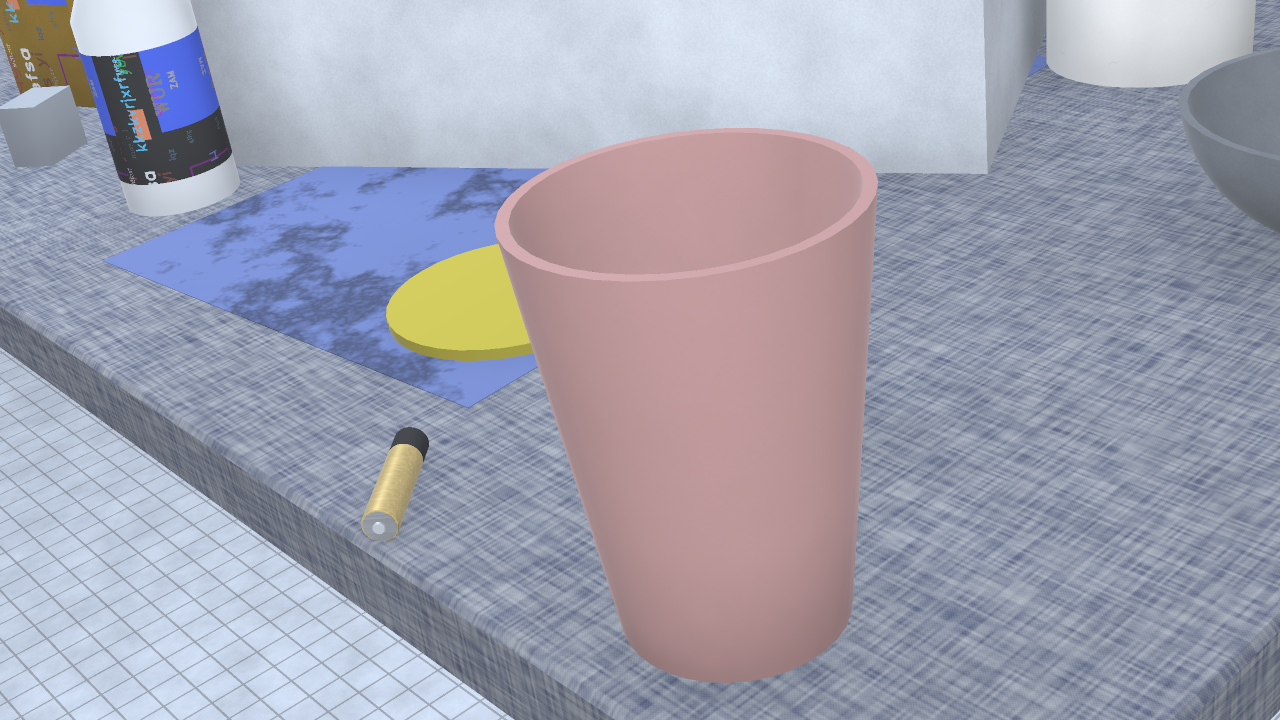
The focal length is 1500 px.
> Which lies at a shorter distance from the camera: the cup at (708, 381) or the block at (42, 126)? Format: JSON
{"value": "cup"}
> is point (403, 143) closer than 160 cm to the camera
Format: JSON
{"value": true}
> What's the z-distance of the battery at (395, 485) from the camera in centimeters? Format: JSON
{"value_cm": 41.5}
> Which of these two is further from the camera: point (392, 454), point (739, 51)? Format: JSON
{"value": "point (739, 51)"}
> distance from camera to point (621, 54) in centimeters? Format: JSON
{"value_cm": 60.8}
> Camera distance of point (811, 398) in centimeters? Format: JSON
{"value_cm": 30.3}
